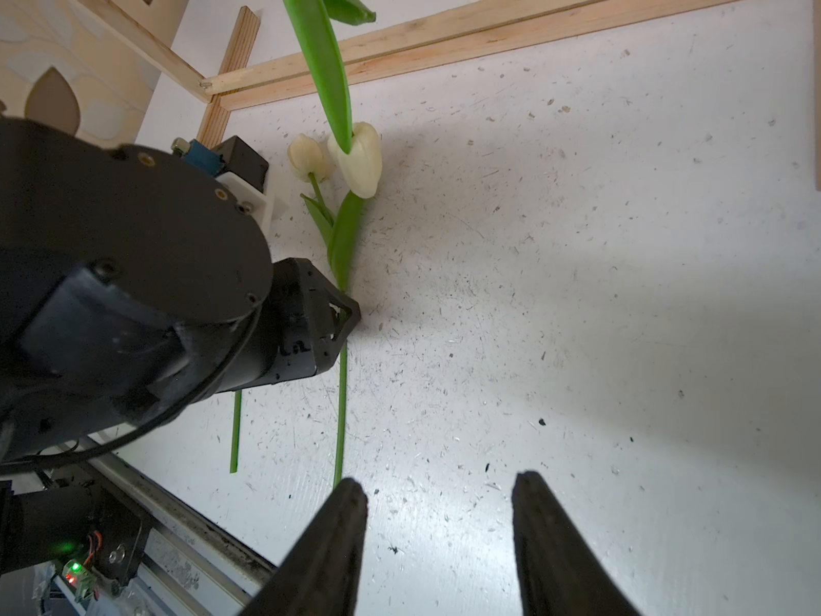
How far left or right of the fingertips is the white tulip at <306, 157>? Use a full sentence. In the left-right direction, the white tulip at <306, 157> is displaced from the claw by 0.129 m to the left.
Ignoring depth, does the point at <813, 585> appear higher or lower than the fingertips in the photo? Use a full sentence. The point at <813, 585> is lower in the photo.
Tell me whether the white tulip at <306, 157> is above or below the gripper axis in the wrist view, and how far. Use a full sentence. From the hand camera's perspective, the white tulip at <306, 157> is offset from the gripper centerline by 0.054 m up.
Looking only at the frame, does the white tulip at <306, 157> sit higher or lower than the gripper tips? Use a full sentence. In the frame, the white tulip at <306, 157> appears higher than the gripper tips.
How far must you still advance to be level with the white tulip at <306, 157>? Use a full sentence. Moving straight along its axis, the tool tip reaches the level of the white tulip at <306, 157> after 0.306 m.
